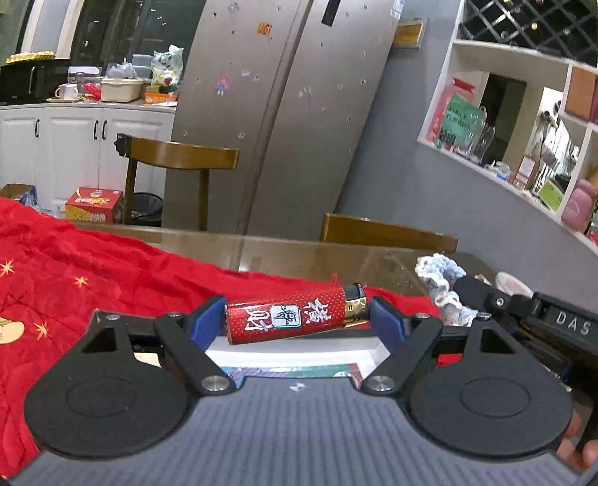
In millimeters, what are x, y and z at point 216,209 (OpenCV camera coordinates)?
(-415, -135, 1355)

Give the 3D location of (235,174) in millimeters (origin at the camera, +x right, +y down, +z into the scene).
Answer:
(-307, -295, 1300)

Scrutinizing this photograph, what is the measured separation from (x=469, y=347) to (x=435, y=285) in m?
0.11

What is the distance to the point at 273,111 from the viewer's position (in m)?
1.20

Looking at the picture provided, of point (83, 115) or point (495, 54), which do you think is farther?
point (83, 115)

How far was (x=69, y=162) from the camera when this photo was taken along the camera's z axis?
1.24 metres

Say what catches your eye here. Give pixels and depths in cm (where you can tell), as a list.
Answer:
- white box (295,353): 28.3 cm
- silver fridge (283,111): 121.1 cm
- red lighter (287,318): 13.1 cm
- glass-topped table (299,254)
- red cloth (93,276): 28.0 cm

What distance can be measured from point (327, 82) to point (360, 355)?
1.25 metres

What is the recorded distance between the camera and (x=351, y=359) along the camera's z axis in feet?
0.98

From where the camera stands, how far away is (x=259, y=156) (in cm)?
129.2

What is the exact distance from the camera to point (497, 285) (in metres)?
0.59

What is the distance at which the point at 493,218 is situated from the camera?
2.608 feet

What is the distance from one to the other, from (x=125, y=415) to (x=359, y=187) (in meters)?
1.53

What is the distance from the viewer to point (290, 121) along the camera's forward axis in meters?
1.25

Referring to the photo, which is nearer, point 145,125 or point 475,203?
point 475,203

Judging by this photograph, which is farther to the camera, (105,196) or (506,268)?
(105,196)

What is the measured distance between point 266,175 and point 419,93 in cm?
86.2

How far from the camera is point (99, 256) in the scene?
310mm
